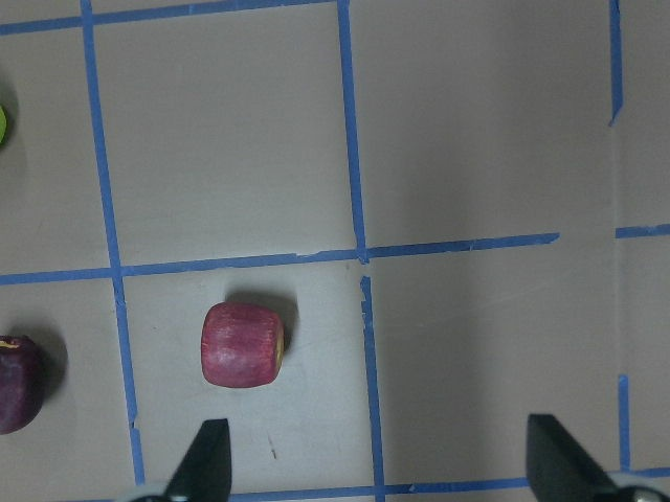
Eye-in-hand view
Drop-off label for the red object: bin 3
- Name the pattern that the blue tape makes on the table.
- a grid
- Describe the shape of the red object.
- a rounded block
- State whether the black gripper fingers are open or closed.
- The gripper fingers are open.
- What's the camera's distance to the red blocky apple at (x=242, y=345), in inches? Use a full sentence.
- The camera sees the red blocky apple at (x=242, y=345) at a depth of 16.0 inches.
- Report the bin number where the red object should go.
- bin 3
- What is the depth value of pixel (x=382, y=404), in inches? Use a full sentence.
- From where the picture was taken, pixel (x=382, y=404) is about 18.7 inches away.
